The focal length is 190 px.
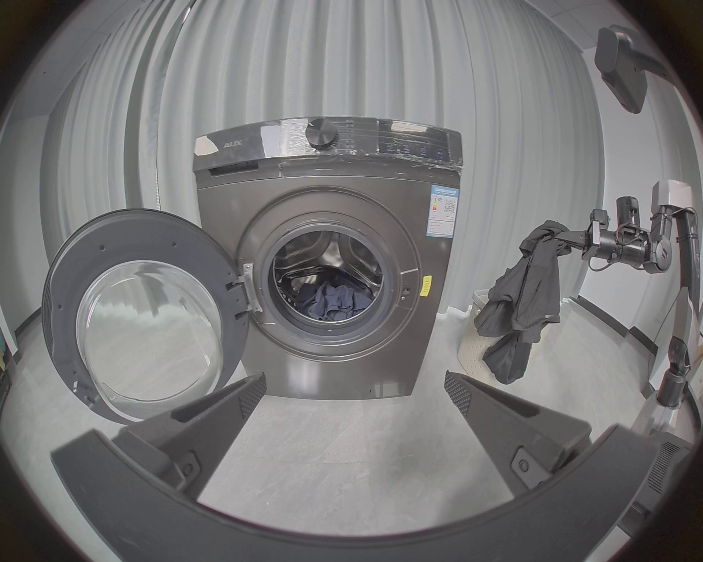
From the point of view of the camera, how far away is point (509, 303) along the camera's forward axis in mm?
360

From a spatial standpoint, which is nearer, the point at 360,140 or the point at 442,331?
the point at 360,140

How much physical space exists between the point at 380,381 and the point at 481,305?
1.526ft

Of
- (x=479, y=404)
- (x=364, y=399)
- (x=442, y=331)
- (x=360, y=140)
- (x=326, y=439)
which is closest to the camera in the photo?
(x=479, y=404)

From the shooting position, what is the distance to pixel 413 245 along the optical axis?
1.316 feet

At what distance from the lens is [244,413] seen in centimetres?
7.2

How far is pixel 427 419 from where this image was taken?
0.549 metres

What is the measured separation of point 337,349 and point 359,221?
348mm

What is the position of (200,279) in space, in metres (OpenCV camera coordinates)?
(-0.293, -0.001, 0.309)

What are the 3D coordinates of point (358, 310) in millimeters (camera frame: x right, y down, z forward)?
(28, 111, 701)

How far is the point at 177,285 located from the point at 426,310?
21.83 inches

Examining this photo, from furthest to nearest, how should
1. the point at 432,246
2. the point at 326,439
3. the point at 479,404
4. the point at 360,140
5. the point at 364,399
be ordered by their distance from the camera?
1. the point at 364,399
2. the point at 326,439
3. the point at 432,246
4. the point at 360,140
5. the point at 479,404

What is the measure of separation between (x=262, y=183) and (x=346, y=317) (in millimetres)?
494

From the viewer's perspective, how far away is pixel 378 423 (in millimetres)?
549

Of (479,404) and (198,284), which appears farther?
(198,284)

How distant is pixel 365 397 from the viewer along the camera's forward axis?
2.034 ft

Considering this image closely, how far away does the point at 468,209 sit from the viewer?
0.870m

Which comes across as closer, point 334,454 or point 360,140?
point 360,140

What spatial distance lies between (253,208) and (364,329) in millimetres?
393

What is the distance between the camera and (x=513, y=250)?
1032 mm

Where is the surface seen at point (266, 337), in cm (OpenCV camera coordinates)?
(-23.8, 16.1, 49.3)

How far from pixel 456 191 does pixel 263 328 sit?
1.919 feet

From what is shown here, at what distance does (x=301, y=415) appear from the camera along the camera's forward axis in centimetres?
56.5
